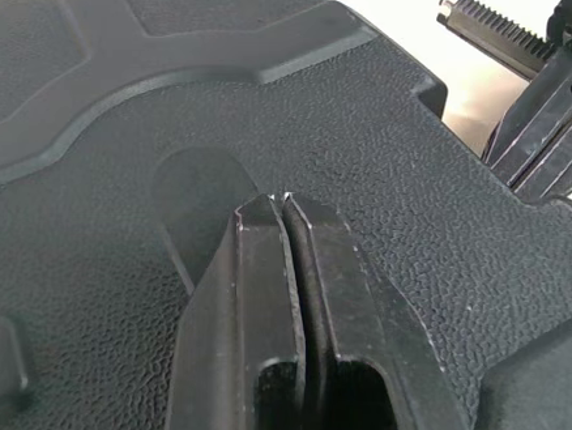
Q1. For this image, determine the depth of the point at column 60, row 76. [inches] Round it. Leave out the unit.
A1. 5

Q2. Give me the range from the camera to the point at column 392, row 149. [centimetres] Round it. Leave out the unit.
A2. 12

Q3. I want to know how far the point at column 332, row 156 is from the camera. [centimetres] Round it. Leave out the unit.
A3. 11

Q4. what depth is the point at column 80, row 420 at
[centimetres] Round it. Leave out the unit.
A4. 8

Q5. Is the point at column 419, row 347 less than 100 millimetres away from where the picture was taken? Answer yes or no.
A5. yes

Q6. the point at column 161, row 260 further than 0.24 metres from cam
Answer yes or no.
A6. no

